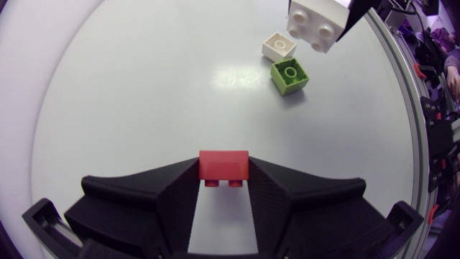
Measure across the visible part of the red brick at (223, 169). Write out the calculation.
True size: about 2.0 cm
Edge pixels: (223, 150), (223, 180)
Size in the image = 180 - 150 = 30 px
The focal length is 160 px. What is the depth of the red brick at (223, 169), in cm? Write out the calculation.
Distance = focal length * true size / size in the image = 160 * 2.0 / 30 = 10.7 cm
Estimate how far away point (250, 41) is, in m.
0.206
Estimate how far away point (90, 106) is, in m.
0.206
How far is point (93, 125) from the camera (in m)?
0.192
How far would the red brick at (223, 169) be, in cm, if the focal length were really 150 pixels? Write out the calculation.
Distance = focal length * true size / size in the image = 150 * 2.0 / 30 = 10.0 cm
